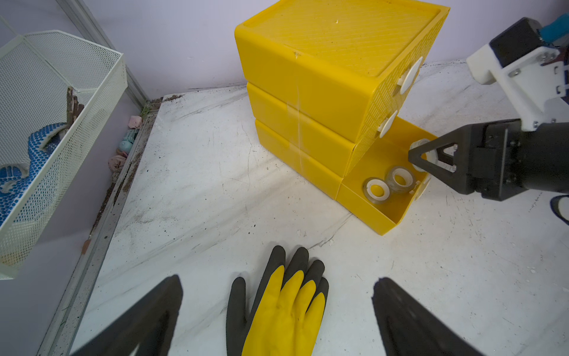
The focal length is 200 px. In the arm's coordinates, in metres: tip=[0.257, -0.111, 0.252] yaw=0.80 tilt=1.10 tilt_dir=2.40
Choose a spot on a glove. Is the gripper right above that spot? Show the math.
Glove: at (286, 314)
Spot straight below the gripper: (290, 316)
Offset right in the image ≈ -0.006 m
Offset up in the image ≈ 0.002 m
Image right, in the arm's axes = (cos(yaw), sin(yaw)) = (cos(0.80), sin(0.80)) = (0.697, 0.717)
Image up, in the arm's axes = (-sin(yaw), cos(yaw)) = (-0.717, 0.697)
Move = offset right * image right + offset up * image up = -0.006 * (0.697, 0.717) + 0.002 * (-0.717, 0.697) = (-0.006, -0.003) m
Target = tip + move = (0.257, -0.111) + (-0.006, -0.003) = (0.251, -0.114) m
Length of the move = sqrt((-0.006)^2 + (-0.003)^2) = 0.007 m
Lined up (within 0.02 m)? 0.007 < 0.02, so yes
